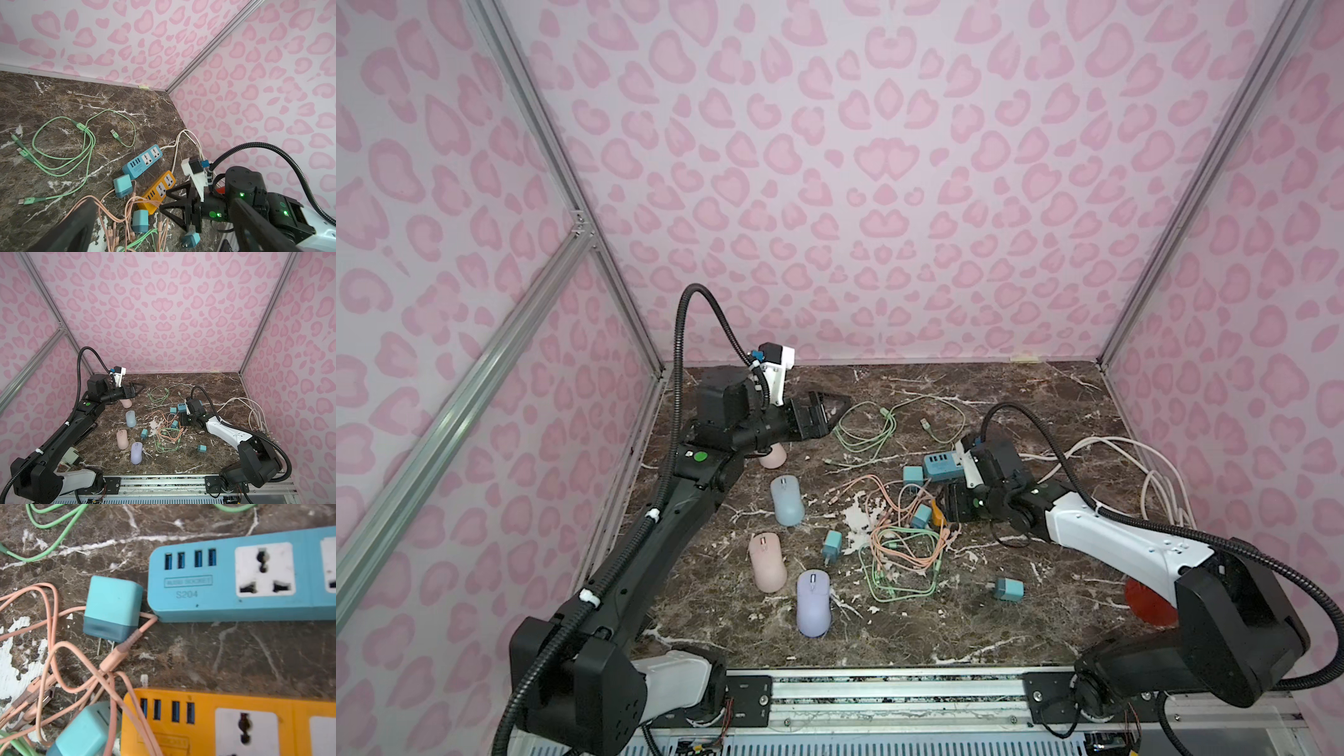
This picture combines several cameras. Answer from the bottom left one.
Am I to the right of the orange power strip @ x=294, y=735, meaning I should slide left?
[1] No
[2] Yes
[1]
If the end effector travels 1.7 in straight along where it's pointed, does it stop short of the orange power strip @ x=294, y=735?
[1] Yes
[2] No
[2]
